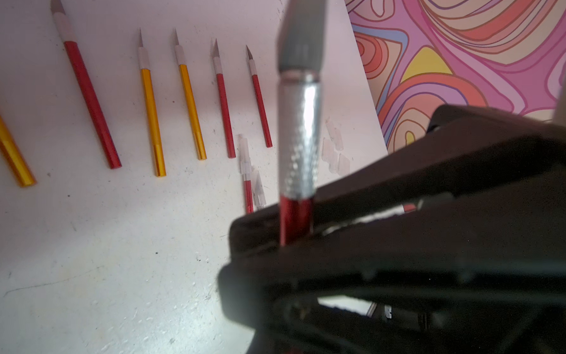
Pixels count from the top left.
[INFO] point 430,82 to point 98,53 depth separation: 0.350 m
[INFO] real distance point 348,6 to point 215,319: 0.767 m
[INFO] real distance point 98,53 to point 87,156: 0.082 m
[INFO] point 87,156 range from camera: 0.164 m
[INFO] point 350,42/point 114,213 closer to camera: Point 114,213
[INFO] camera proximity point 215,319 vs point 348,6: Point 215,319
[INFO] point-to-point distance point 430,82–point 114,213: 0.674 m
